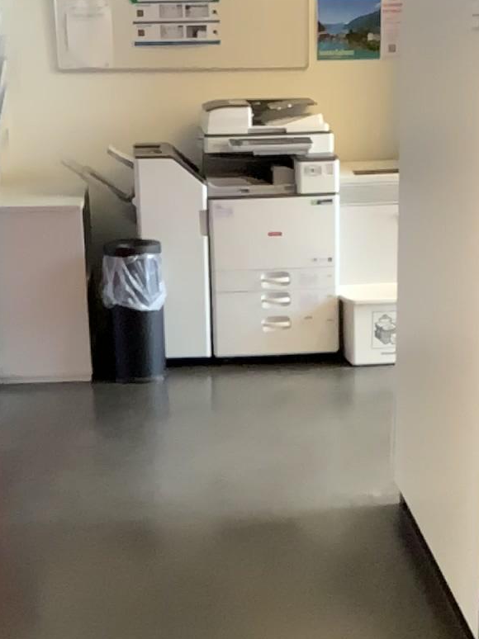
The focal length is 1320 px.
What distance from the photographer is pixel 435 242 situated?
3363 mm

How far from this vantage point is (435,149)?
10.8 feet

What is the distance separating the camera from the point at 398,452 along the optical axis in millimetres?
4171

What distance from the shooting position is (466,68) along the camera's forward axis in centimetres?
304
